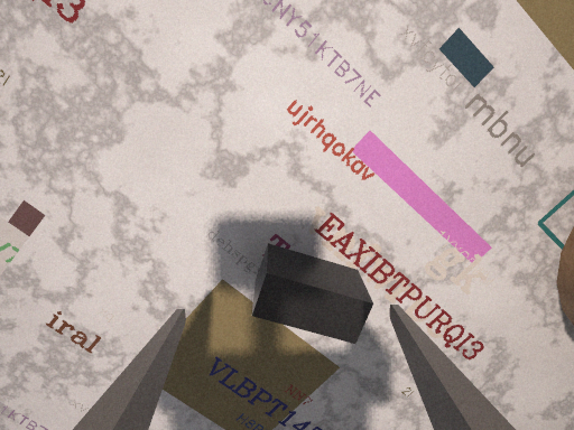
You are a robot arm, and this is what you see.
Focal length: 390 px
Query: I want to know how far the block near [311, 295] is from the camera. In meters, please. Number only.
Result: 0.186
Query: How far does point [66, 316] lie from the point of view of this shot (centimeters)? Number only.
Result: 22.8
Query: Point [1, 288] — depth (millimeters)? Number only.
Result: 222
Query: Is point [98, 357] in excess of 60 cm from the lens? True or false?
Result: false
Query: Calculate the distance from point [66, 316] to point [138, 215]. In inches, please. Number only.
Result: 3.1
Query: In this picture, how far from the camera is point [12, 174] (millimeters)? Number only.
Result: 202
